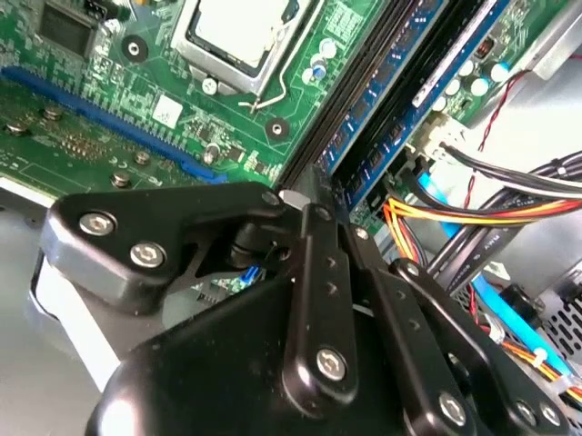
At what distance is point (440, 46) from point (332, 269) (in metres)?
0.116

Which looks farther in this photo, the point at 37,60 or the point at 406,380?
the point at 37,60

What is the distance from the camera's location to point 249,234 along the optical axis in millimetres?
112

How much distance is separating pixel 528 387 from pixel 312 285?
0.062 metres

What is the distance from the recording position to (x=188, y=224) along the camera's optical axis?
92 mm

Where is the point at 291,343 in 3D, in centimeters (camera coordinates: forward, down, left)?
(7.0, 2.5, 0.0)

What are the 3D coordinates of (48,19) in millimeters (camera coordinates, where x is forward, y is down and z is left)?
(157, -86, 106)

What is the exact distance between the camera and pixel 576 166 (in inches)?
5.55

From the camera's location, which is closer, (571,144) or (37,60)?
(37,60)

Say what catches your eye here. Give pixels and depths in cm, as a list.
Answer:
- CPU socket (232,37): 15.5 cm

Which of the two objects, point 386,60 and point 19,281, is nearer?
point 386,60

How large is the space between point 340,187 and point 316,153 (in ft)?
0.102

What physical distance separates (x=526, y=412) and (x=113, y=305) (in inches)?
3.74

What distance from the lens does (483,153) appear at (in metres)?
0.198

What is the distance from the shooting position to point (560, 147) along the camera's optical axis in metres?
0.200

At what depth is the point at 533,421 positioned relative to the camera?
8.0cm

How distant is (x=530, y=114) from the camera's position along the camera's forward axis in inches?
7.46

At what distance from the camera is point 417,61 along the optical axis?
0.514 feet
